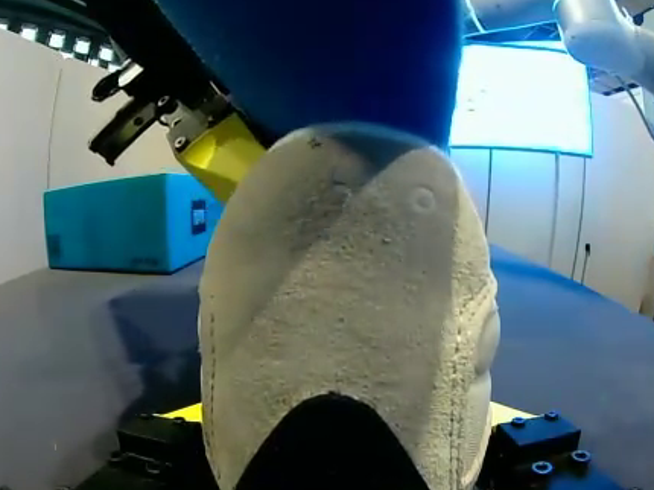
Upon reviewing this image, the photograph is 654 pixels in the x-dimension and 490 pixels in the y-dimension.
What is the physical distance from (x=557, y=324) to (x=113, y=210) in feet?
1.92

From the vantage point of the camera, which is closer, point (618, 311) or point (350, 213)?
point (350, 213)

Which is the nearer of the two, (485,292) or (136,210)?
(485,292)

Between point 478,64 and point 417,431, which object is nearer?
point 417,431

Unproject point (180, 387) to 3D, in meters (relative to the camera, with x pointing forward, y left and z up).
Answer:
(0.167, 0.091, -0.083)

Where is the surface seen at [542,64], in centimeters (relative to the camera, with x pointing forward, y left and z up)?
(122.6, -110.1, 100.0)

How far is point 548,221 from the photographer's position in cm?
191.8

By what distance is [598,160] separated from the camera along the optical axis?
1.73 metres

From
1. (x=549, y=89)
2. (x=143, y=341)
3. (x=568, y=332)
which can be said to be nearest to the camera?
(x=143, y=341)

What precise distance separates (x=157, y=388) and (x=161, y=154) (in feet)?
9.17

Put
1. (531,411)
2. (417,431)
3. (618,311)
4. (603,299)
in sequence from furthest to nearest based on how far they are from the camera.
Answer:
1. (603,299)
2. (618,311)
3. (531,411)
4. (417,431)

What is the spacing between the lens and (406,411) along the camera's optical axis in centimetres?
5.2

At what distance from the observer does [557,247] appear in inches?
77.46

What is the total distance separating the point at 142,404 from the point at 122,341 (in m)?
0.09

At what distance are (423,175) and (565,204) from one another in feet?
8.34

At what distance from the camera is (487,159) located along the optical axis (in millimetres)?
1985

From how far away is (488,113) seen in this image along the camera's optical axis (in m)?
1.50

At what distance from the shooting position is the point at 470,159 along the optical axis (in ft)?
6.66

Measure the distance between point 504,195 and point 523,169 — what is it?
24.7 centimetres

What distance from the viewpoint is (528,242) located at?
199.3cm

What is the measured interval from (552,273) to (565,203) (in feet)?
6.53

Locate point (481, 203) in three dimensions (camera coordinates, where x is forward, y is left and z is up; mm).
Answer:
(2052, -1067, 311)

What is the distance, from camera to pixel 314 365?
55 mm
